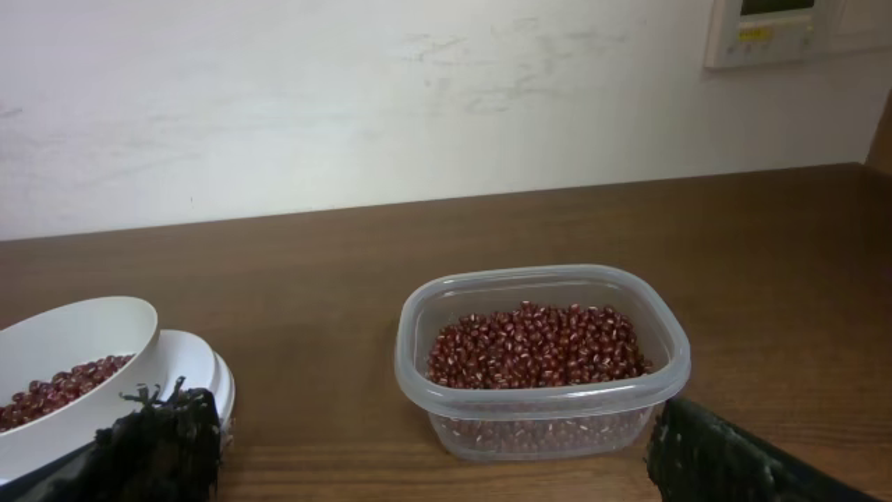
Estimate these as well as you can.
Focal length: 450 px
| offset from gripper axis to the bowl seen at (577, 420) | 7.1 centimetres right, then 10.9 centimetres down |
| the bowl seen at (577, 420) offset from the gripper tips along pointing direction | 10.8 centimetres |
